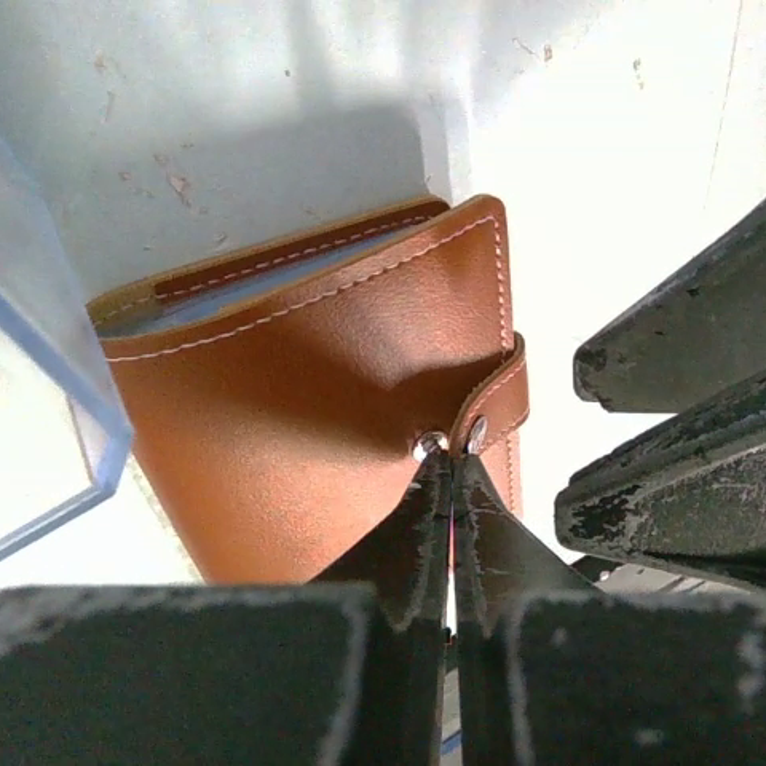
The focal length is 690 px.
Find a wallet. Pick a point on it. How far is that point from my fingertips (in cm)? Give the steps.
Where the fingertips would meet: at (454, 472), depth: about 14.9 cm
Wallet: at (318, 355), depth: about 12.5 cm
Forward = object depth - fingertip depth = 12.5 - 14.9 = -2.4 cm
Right of the fingertips: about -2.4 cm
Down from the fingertips: about -2.4 cm
Distance = sqrt(forward^2 + right^2 + down^2) = sqrt((-2.4)^2 + (-2.4)^2 + (-2.4)^2) = 4.2 cm
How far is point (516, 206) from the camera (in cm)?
15.3
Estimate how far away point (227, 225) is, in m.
0.120
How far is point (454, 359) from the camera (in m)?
0.144
